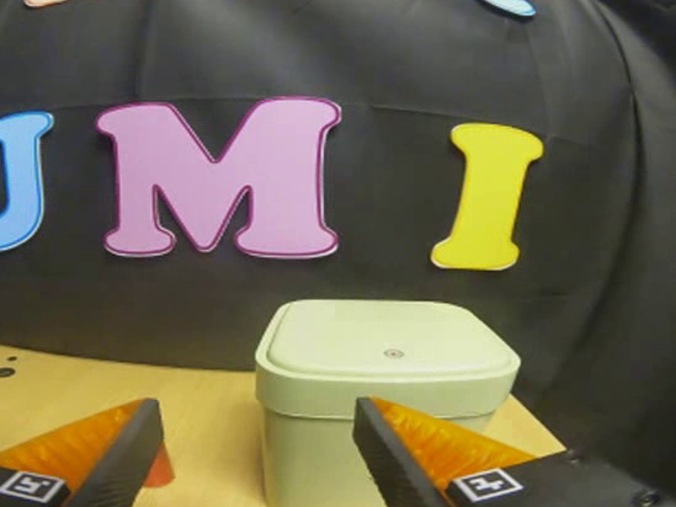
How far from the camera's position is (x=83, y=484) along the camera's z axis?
0.057m

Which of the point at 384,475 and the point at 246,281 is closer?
the point at 384,475

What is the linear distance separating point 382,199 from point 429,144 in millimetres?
107

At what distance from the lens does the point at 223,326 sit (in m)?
0.531

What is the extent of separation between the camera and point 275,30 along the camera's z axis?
360mm

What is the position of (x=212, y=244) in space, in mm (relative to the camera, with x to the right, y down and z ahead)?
(-161, -15, 465)

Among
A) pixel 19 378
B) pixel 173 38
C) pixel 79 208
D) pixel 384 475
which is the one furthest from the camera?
pixel 19 378

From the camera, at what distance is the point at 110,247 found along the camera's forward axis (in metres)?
0.438

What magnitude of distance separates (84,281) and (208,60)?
1.289 ft

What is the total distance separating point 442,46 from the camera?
0.393 m

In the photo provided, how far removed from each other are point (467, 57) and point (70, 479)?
1.856 feet

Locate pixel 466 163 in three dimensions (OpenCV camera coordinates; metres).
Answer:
(0.180, -0.140, 0.471)

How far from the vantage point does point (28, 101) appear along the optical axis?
320 millimetres

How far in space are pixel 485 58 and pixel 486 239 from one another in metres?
0.304

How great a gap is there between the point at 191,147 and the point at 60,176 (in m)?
0.191

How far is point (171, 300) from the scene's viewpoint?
494 mm

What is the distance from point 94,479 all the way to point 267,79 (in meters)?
0.444

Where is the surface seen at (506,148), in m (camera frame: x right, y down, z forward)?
(0.250, -0.171, 0.466)

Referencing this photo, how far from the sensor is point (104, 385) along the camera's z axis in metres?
0.529

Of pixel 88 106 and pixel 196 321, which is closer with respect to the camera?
pixel 88 106

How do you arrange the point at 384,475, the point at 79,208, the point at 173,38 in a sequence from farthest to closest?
the point at 79,208 → the point at 173,38 → the point at 384,475

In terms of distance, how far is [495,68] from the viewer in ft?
1.351

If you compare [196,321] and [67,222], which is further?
[196,321]
